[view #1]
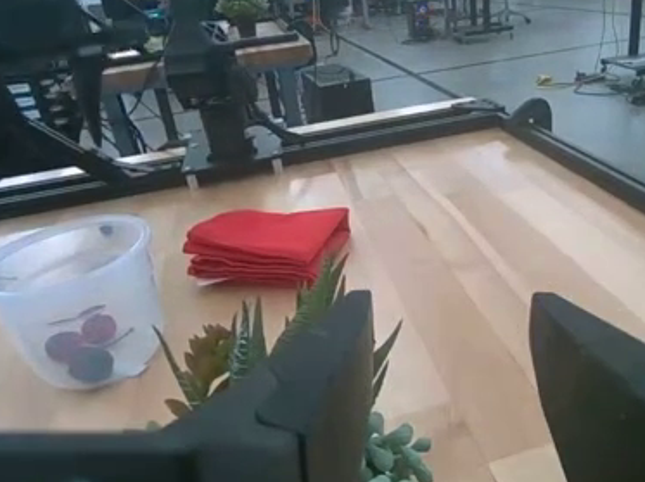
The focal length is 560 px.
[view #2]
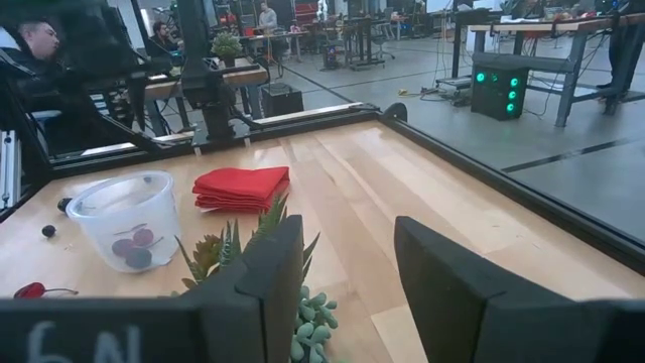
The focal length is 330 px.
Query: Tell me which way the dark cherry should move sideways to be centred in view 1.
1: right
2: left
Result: 1
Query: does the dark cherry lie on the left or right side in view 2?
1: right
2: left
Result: 2
